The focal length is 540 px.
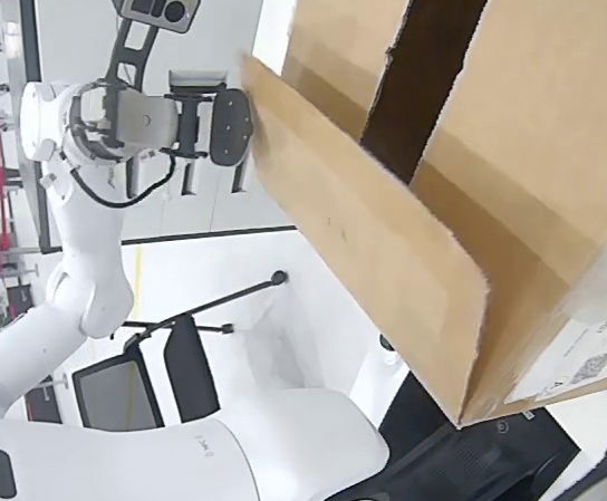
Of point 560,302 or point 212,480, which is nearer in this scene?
point 560,302

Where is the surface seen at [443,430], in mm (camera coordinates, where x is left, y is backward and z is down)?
(-247, -942, 328)

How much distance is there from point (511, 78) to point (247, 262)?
2.076m

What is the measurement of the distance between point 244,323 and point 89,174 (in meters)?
1.911

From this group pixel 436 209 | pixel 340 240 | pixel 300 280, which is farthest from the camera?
pixel 300 280

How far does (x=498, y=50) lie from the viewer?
28.4 centimetres

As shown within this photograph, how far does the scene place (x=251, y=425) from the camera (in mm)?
605

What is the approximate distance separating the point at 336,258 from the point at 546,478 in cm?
69.5

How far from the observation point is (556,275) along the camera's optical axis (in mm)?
269

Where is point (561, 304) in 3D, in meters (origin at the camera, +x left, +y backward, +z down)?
(-0.122, -0.270, 0.029)

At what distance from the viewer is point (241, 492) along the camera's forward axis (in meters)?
0.549

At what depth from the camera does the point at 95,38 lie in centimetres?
100.5

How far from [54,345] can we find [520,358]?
637mm

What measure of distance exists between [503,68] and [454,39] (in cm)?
13.3

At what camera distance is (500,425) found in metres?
0.905

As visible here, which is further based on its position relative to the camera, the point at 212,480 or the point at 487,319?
the point at 212,480

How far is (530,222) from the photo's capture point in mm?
277

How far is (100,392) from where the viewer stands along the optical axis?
1.971 meters

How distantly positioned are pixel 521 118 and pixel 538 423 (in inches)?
28.80

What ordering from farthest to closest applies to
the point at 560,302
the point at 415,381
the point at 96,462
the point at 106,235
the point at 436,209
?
1. the point at 415,381
2. the point at 106,235
3. the point at 96,462
4. the point at 436,209
5. the point at 560,302

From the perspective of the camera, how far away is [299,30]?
44.1 cm

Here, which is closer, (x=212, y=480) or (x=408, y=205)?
(x=408, y=205)

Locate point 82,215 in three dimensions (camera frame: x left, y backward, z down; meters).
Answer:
(0.269, -0.635, -0.036)
